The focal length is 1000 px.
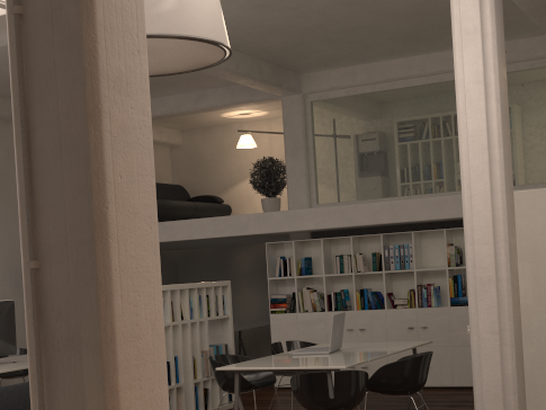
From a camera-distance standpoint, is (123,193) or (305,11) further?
(305,11)

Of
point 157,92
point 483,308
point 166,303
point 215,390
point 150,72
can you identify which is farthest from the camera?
point 157,92

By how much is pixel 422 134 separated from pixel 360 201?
1.49 meters

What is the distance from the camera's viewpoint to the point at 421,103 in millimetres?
16509

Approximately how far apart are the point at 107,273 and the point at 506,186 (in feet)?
21.1

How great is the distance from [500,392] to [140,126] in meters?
6.28

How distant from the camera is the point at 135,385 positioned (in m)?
3.68

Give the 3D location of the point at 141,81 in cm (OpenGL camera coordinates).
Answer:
(-51, 48, -391)

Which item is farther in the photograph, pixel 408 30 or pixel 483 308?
pixel 408 30

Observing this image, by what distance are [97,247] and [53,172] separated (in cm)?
33

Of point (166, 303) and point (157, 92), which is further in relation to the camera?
point (157, 92)

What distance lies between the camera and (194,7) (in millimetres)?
7143

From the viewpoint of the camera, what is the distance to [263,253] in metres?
21.9

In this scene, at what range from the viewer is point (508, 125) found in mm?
9646

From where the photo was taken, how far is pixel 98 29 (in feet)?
12.1

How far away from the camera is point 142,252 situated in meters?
3.80

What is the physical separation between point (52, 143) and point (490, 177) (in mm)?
6311

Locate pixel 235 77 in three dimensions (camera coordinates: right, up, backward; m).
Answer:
(-0.57, 1.94, -15.45)

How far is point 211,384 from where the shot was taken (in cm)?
1344

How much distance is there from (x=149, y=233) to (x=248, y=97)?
46.0 ft

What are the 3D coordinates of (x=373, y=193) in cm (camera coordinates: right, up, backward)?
(167, 19, -1682)

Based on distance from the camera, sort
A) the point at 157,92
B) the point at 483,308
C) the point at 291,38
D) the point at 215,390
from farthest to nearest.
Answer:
the point at 157,92
the point at 291,38
the point at 215,390
the point at 483,308

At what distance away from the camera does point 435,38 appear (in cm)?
1527
